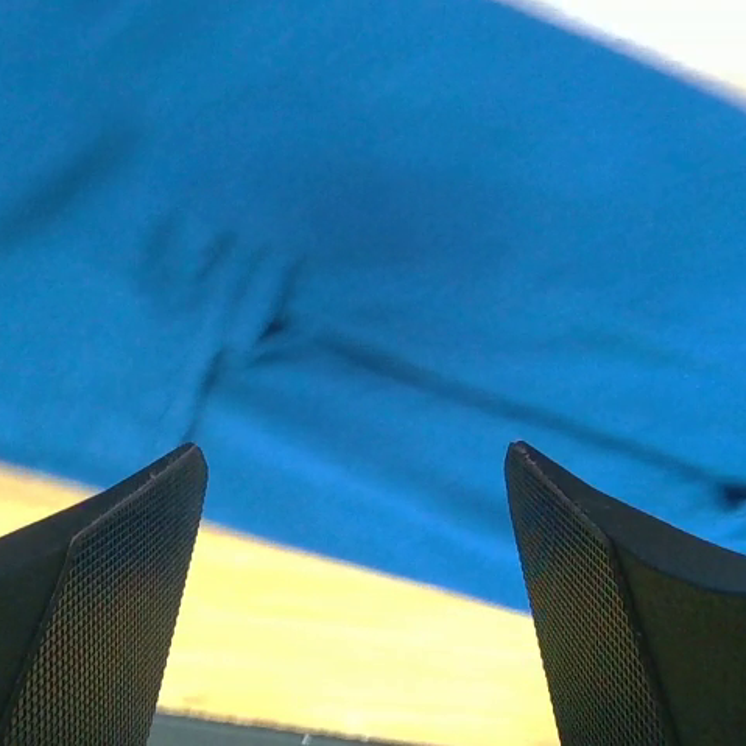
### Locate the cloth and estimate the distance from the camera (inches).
(388, 277), 7.7 in

